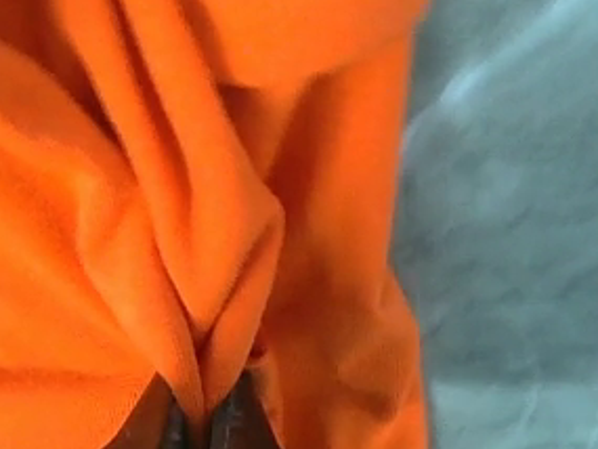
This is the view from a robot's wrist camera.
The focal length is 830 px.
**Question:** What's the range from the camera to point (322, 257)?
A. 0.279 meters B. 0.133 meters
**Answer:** B.

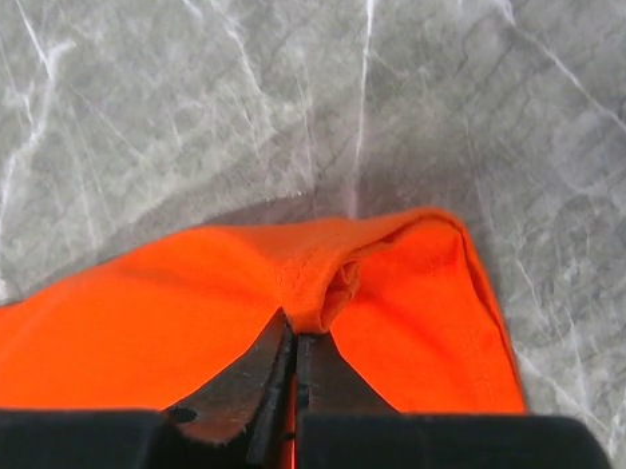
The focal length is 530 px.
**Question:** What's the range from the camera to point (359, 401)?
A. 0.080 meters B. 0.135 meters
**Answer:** A.

